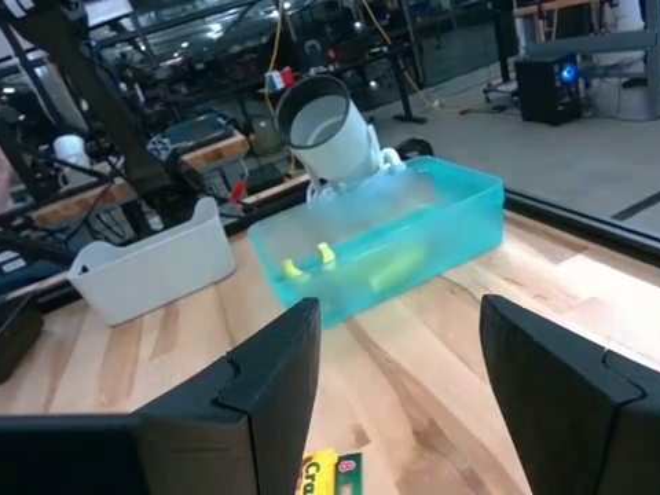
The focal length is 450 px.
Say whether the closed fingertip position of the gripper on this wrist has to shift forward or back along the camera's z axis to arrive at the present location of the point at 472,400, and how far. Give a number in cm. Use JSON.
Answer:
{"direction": "forward", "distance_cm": 19.1}

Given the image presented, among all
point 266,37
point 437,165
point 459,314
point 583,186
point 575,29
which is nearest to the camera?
point 459,314

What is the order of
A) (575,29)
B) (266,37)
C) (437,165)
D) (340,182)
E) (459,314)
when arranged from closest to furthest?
(459,314), (437,165), (340,182), (575,29), (266,37)

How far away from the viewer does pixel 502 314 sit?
0.316 ft

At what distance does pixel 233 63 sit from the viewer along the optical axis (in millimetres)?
3863

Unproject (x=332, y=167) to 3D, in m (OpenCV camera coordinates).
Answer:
(0.004, -0.108, 0.604)

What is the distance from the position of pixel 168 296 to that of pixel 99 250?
0.150 m

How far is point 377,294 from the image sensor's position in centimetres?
43.3

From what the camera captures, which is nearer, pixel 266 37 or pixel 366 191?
pixel 366 191

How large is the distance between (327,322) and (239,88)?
3847mm

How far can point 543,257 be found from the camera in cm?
41.5

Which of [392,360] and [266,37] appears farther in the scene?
[266,37]

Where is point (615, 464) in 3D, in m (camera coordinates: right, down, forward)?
(0.040, 0.031, 0.060)

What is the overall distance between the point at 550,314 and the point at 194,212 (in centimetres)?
55.6

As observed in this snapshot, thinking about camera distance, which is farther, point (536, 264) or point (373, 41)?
point (373, 41)

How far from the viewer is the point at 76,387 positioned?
1.616 ft

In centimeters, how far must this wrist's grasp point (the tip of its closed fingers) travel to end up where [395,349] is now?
27.5

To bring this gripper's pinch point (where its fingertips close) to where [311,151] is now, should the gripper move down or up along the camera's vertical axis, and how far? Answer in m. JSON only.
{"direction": "up", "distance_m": 0.138}

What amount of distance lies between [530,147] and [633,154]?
714mm

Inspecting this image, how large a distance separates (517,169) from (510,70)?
194.4cm

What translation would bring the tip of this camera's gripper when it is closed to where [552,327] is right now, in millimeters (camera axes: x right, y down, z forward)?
(26, -2, -20)

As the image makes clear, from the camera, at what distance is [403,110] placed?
471.9 centimetres

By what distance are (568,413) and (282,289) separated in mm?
343

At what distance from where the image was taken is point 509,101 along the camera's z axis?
3.969 m

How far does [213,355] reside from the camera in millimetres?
457

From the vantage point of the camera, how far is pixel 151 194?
71.1cm

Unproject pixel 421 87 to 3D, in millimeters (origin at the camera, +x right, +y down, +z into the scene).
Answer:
(937, -1632, 4507)
